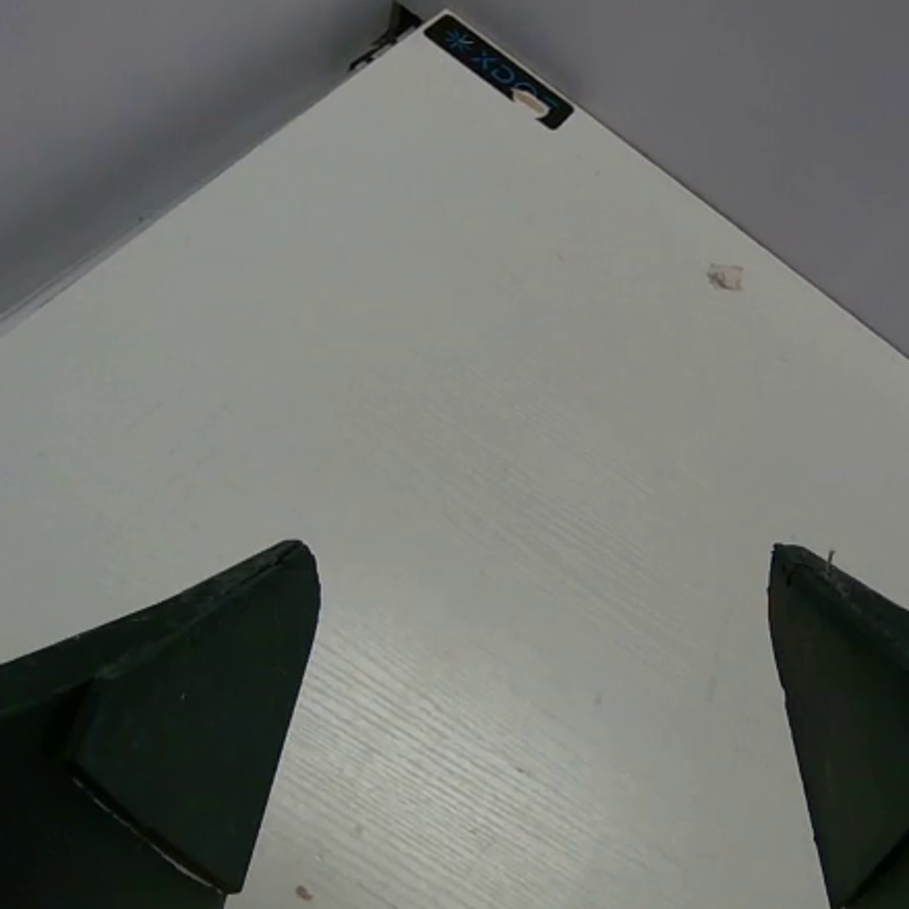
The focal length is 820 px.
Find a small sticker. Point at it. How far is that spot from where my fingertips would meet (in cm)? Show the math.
Where the fingertips would meet: at (539, 563), depth ≈ 14.9 cm
Small sticker: at (497, 73), depth ≈ 55.6 cm
Forward = object depth − fingertip depth = 55.6 − 14.9 = 40.7 cm
Right of the fingertips ≈ -4.3 cm
Down from the fingertips ≈ -29.1 cm
Distance = √(forward² + right² + down²) = √(40.7² + (-4.3)² + (-29.1)²) = 50.2 cm
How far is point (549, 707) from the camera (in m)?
0.385
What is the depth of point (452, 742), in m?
0.362
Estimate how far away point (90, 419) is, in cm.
36.0
